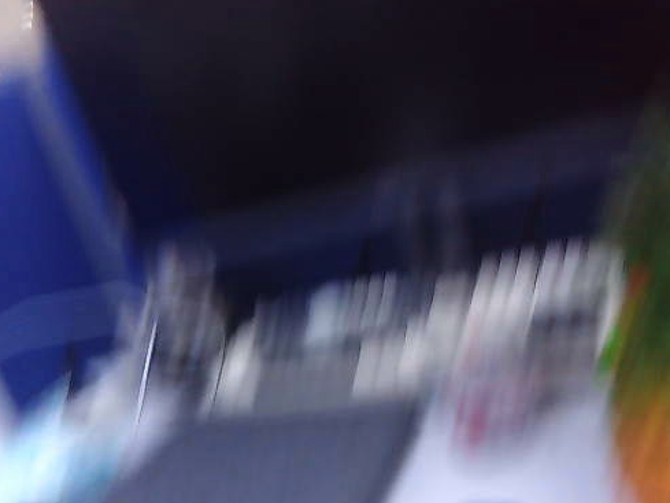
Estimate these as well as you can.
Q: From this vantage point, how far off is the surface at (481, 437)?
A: 46.8 cm
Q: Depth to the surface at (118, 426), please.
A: 78.7 cm
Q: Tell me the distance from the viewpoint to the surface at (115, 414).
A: 79.0 cm
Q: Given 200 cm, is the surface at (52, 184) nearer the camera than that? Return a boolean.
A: True
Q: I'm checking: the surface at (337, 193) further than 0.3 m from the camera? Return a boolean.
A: True
